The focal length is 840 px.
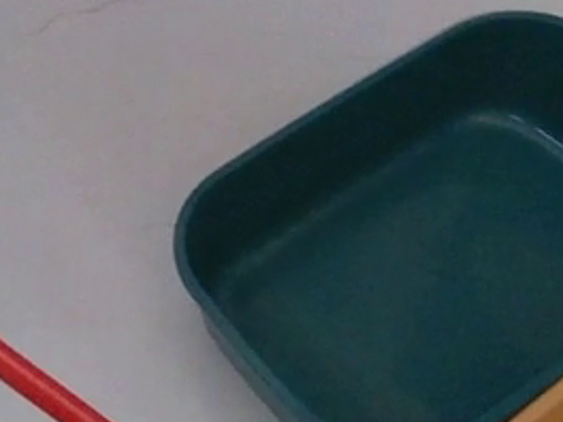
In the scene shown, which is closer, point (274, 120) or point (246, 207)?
point (246, 207)

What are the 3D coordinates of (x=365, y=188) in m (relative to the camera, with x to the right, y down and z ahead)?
(0.043, -0.011, 0.469)

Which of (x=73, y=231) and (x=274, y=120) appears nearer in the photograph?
(x=73, y=231)

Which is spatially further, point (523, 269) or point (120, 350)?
point (523, 269)

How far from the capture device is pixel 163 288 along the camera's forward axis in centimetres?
43.2

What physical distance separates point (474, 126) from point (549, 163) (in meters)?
0.043

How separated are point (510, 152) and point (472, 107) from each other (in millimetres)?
32

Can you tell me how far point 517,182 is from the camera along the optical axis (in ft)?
1.551

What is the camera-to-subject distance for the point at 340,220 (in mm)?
456

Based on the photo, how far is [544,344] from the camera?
415 mm

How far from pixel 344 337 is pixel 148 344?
0.315ft

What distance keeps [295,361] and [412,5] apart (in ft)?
0.858

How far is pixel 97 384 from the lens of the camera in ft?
1.304

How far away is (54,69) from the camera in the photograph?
526mm

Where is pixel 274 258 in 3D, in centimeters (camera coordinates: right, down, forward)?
(-0.5, 2.5, 44.1)

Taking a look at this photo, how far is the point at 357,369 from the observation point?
1.329ft

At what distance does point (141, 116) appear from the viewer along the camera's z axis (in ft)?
1.649
